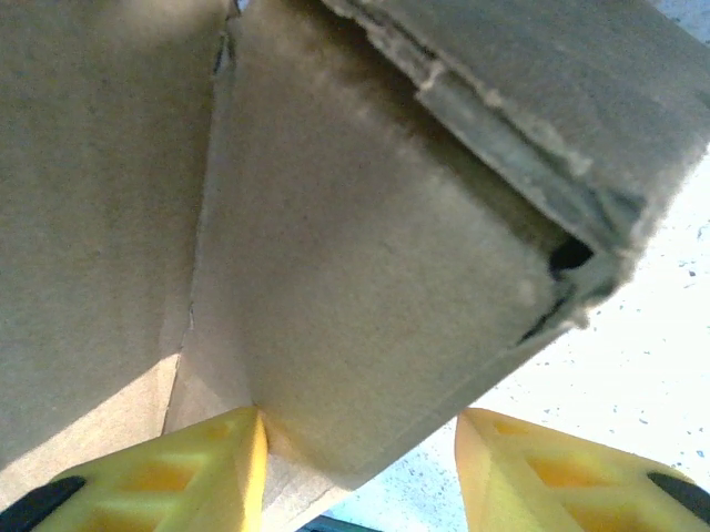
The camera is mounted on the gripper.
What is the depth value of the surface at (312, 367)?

~7.7 cm.

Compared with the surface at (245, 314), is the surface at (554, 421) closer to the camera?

Nope.

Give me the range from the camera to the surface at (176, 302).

~9.2 cm.

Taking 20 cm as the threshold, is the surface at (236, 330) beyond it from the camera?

Nope.

